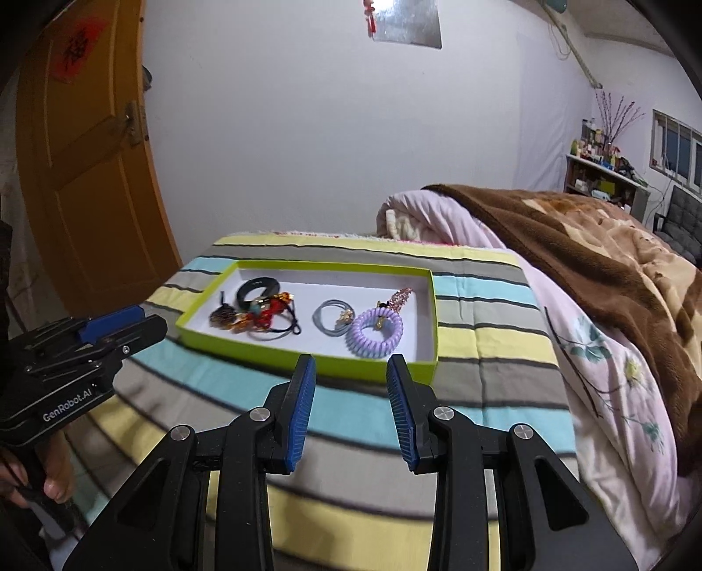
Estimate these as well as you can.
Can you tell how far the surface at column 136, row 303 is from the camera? 1.031m
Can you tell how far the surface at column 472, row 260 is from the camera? 0.390m
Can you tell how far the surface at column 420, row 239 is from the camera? 0.643m
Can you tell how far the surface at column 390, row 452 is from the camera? 0.179m
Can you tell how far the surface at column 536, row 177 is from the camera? 1.470m
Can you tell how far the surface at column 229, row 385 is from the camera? 0.235m
